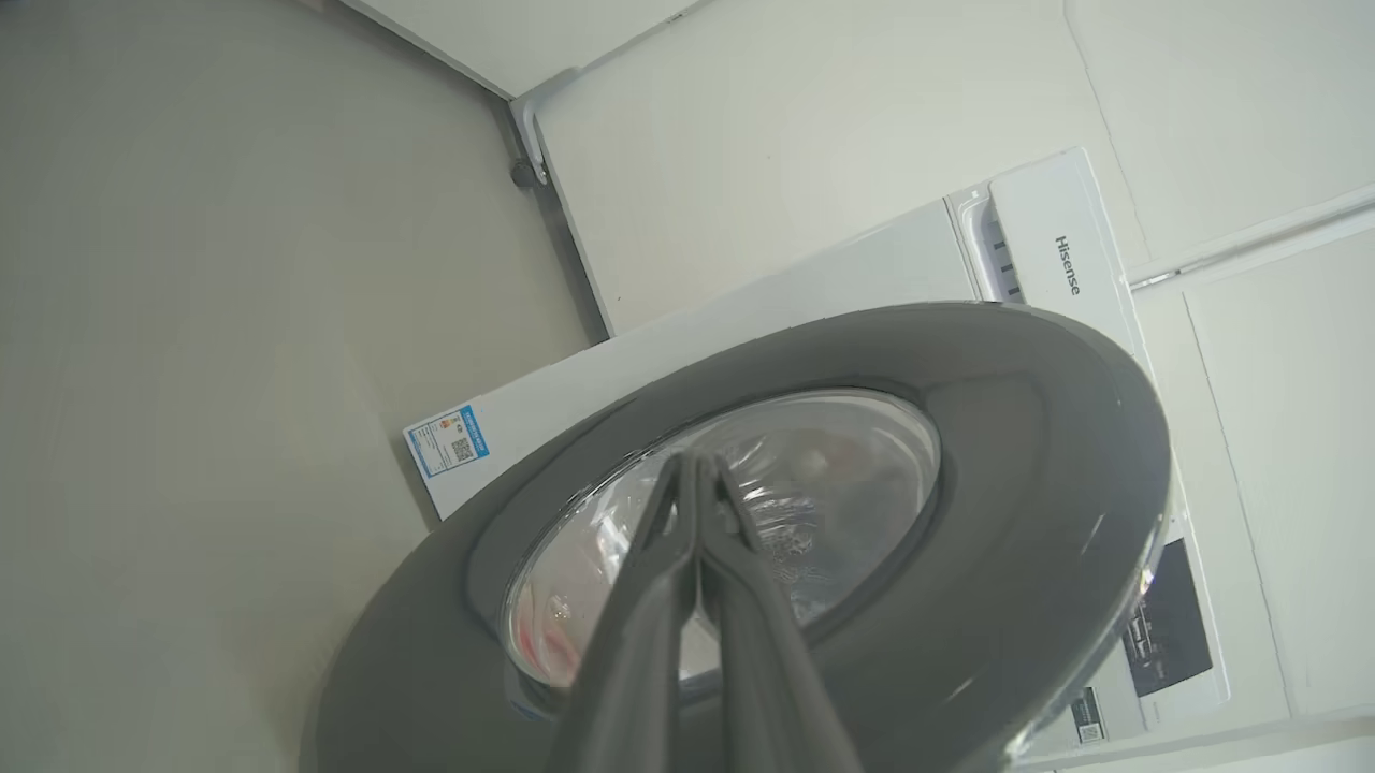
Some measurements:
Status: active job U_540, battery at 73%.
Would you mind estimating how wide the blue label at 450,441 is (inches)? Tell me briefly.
Around 2.5 inches, I'd say.
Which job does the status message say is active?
The active job is U_540.
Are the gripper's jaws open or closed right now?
The gripper is closed.
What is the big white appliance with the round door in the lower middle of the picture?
A washing machine
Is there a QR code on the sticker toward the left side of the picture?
Yes, there is.
